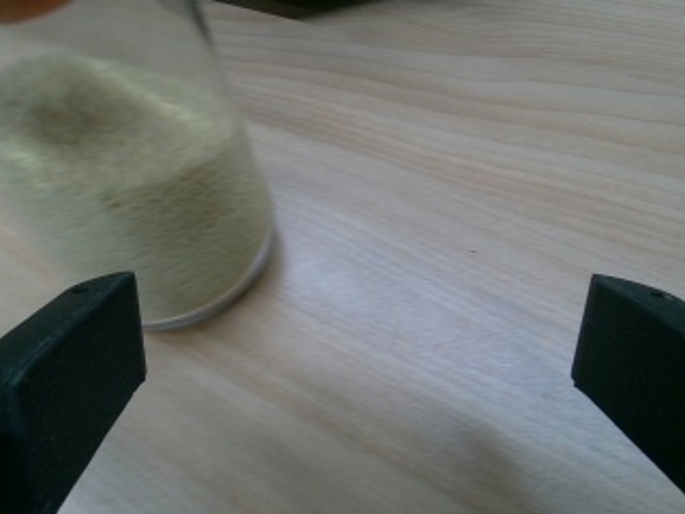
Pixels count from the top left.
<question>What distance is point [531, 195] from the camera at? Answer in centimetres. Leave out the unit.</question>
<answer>17.2</answer>
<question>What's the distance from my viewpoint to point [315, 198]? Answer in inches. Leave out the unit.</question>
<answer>6.8</answer>
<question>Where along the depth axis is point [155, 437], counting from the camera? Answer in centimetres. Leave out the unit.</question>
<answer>12.9</answer>
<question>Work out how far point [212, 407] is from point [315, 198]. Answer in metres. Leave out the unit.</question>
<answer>0.082</answer>
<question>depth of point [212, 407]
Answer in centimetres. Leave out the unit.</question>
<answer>13.3</answer>
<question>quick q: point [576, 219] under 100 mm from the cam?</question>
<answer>No.</answer>
